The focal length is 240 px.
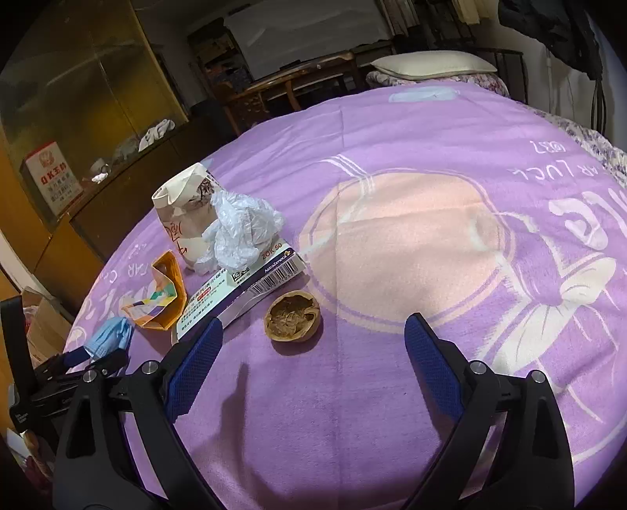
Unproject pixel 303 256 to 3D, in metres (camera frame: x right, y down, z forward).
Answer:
(-0.008, 0.004, 0.174)

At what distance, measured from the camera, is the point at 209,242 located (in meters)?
0.17

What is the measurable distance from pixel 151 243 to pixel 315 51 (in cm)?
314.3

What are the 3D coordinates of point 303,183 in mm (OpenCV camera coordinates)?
(-12, -70, 247)

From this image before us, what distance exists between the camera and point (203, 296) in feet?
0.50

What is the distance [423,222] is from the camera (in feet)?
0.51

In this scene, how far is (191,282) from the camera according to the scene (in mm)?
206

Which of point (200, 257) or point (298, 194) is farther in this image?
point (298, 194)

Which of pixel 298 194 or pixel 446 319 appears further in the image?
pixel 298 194

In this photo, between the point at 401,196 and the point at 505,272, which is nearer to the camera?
the point at 505,272

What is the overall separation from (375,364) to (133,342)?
0.23 metres

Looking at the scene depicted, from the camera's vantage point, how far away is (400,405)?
0.09 m

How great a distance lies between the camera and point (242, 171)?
36.9cm

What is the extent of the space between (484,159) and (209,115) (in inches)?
58.06

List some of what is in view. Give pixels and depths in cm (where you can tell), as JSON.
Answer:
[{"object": "pillow", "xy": [431, 65], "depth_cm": 84.8}, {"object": "mask", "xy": [112, 337]}, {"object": "white medicine box", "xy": [239, 290], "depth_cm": 14.1}, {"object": "blanket", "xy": [431, 235], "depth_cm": 14.3}, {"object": "orange box", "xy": [159, 294]}, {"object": "cup", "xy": [184, 212], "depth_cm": 18.4}]

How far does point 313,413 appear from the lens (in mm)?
96

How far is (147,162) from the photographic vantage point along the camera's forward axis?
0.64m
